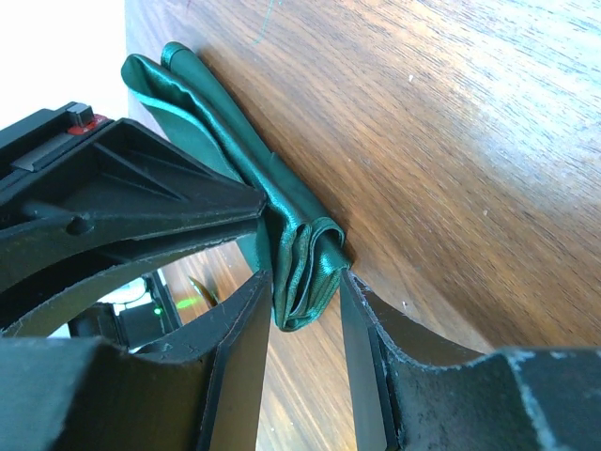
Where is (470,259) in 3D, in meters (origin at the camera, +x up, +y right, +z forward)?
(-0.010, 0.059, 0.134)

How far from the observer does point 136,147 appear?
7.19 inches

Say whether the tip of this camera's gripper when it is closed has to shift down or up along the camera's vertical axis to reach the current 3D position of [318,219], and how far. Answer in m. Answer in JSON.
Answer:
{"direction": "up", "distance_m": 0.024}

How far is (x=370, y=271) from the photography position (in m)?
0.18

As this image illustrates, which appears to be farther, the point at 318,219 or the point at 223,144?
the point at 223,144

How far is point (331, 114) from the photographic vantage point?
182 mm

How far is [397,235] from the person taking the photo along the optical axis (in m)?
0.16

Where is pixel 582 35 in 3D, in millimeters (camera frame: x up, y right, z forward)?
(51, 71, 95)

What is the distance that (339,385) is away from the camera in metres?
0.22

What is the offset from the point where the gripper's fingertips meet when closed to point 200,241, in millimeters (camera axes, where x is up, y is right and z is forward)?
(13, -50, 29)

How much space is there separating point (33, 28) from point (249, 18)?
0.42 metres

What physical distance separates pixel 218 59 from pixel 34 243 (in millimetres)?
198

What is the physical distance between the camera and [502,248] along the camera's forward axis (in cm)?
12.3

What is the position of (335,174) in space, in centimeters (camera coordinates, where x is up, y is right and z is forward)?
(2.9, 1.4, 18.8)

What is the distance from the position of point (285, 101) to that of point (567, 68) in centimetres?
14.4

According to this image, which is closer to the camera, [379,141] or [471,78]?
[471,78]

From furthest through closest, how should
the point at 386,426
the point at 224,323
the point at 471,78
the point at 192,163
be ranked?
1. the point at 192,163
2. the point at 471,78
3. the point at 224,323
4. the point at 386,426

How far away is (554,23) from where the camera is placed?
0.10 m

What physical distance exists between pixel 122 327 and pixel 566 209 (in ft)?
1.85

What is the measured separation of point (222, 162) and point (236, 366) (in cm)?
17.7

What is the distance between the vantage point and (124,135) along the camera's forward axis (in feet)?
0.59

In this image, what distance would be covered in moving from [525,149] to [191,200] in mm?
133

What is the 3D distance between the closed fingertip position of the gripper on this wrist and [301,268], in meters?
0.04

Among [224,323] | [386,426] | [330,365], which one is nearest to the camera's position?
[386,426]

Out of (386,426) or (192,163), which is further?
(192,163)

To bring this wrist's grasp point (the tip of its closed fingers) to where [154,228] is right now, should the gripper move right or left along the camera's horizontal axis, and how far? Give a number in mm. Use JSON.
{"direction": "left", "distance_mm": 65}

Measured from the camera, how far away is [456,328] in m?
0.14
